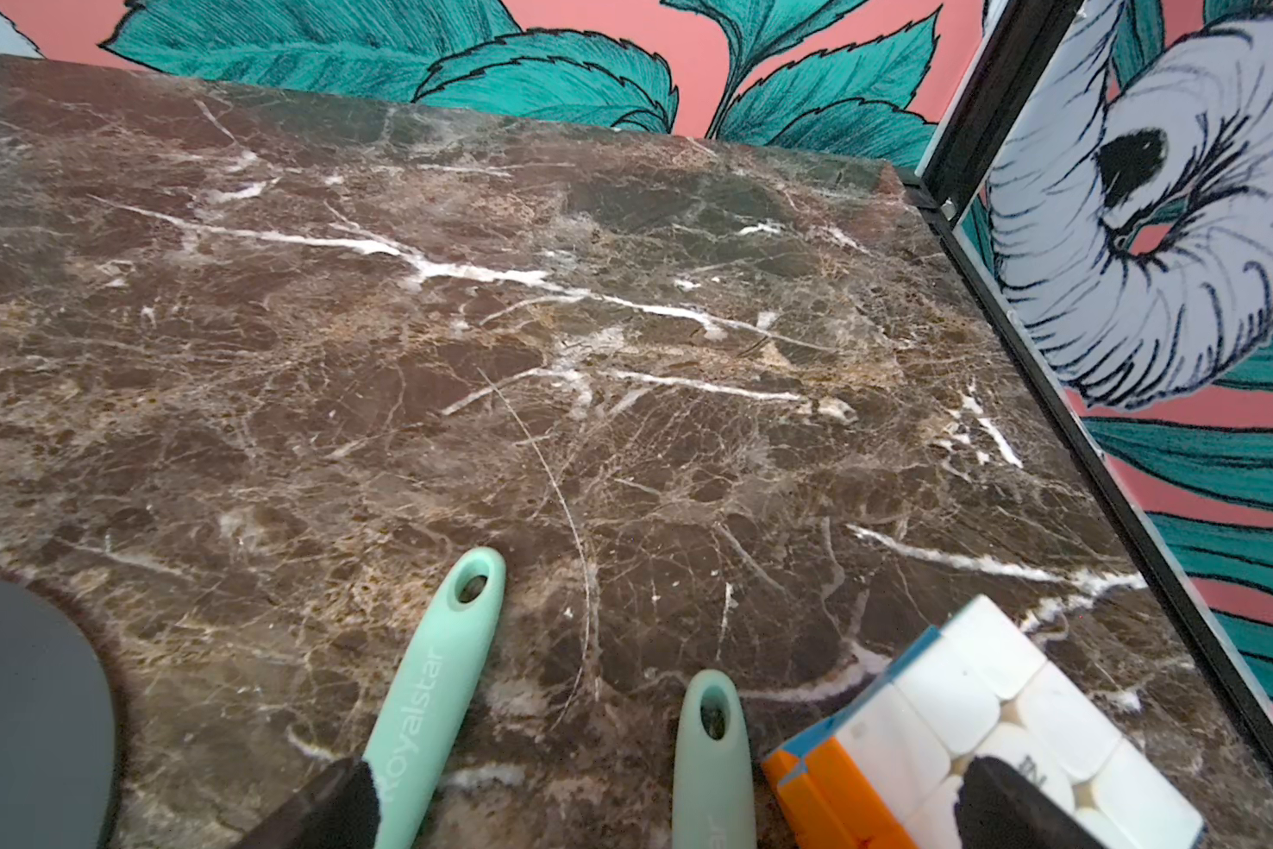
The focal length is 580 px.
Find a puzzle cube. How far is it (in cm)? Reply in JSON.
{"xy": [1008, 701], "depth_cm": 12.4}
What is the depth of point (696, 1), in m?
0.36
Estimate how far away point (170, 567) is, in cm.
16.7
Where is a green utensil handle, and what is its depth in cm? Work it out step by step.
Pixel: (711, 827)
Endpoints: (672, 813), (754, 812)
Size in the image = sqrt((754 - 672)^2 + (813 - 812)^2) = 82 px
Physical size: about 2.1 cm
Depth = focal length * physical size / size in the image = 580 * 2.1 / 82 = 14.9 cm
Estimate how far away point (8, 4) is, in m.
0.32
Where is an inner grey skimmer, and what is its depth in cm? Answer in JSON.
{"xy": [428, 707], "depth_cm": 14.6}
